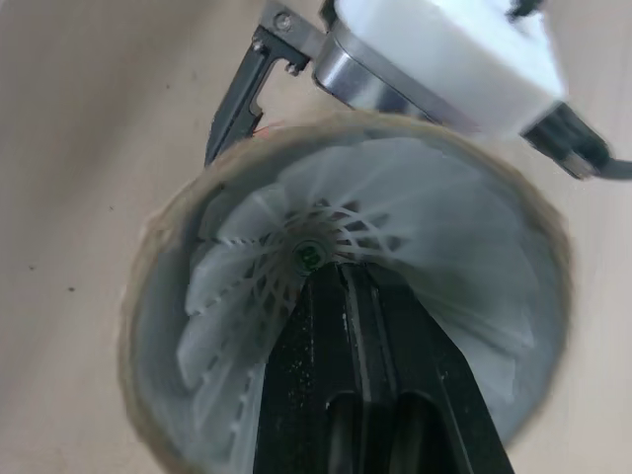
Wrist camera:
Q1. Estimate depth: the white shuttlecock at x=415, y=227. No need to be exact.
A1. Roughly 9 centimeters.

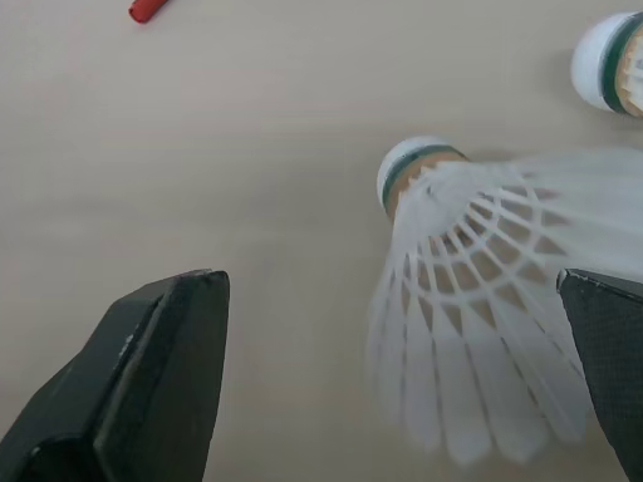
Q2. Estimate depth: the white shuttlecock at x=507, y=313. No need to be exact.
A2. Roughly 12 centimeters.

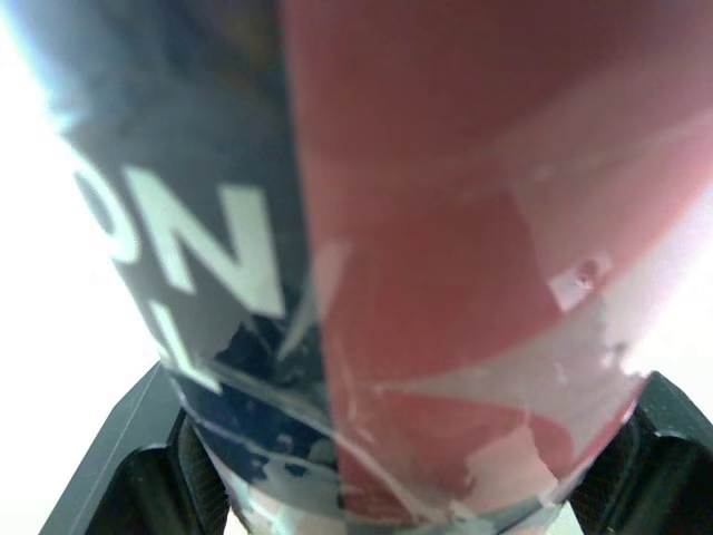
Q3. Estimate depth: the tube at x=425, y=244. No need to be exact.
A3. Roughly 4 centimeters.

